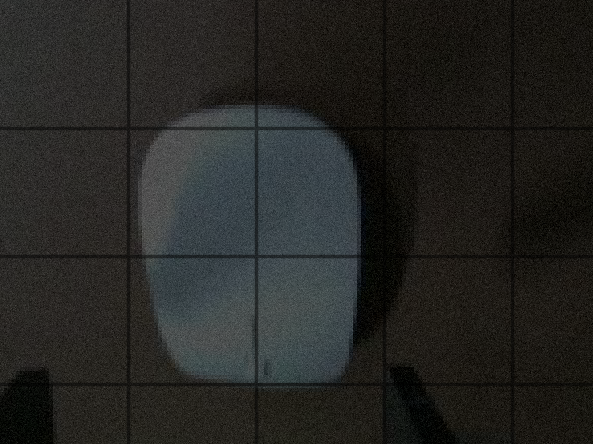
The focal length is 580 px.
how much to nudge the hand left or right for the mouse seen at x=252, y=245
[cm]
Right: 0.8 centimetres.
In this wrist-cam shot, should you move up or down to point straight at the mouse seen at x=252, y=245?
Up.
